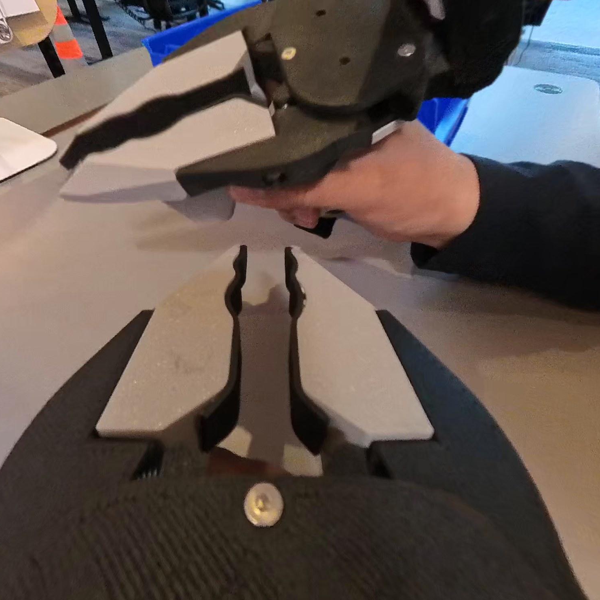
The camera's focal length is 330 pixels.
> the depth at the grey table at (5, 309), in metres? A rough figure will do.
roughly 0.21 m
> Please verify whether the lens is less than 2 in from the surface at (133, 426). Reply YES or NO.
NO
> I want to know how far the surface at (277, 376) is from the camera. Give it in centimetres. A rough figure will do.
roughly 20 cm
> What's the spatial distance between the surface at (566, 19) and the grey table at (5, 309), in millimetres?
roughly 5428 mm
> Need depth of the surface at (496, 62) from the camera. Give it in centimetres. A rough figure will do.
roughly 12 cm
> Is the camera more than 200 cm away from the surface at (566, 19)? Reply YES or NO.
YES
